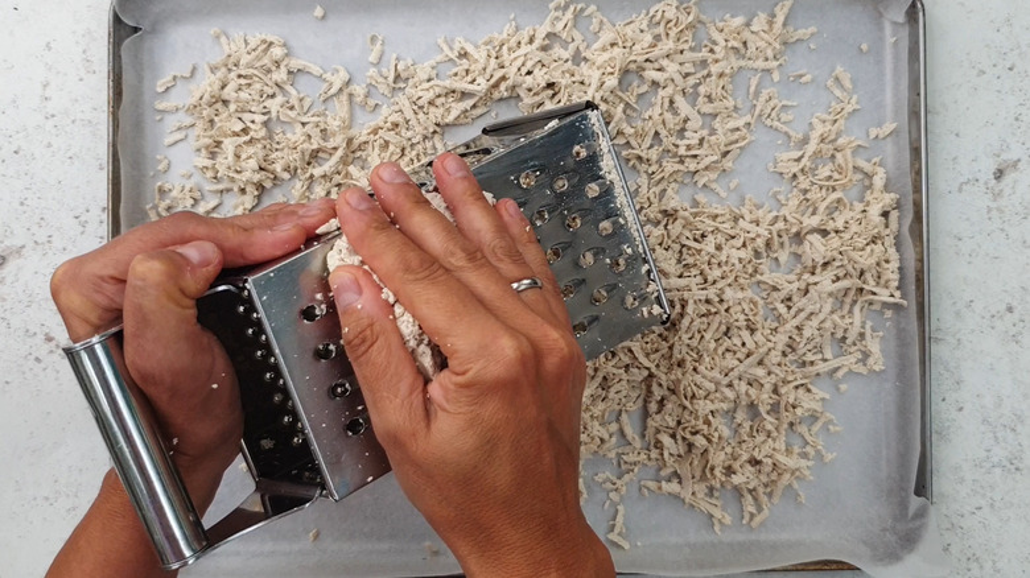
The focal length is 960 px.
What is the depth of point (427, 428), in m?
0.35
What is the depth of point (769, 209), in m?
0.54
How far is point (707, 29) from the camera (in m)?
0.54
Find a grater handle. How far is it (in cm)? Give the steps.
Pixel: (139, 449)
Edges: (89, 341), (189, 562)
Size in pixels = √((189 − 89)² + (562 − 341)²) = 243 px
Physical size ≈ 9.2 cm
Distance = focal length × physical size / size in pixels = 960 × 9.2 / 243 = 36.3 cm
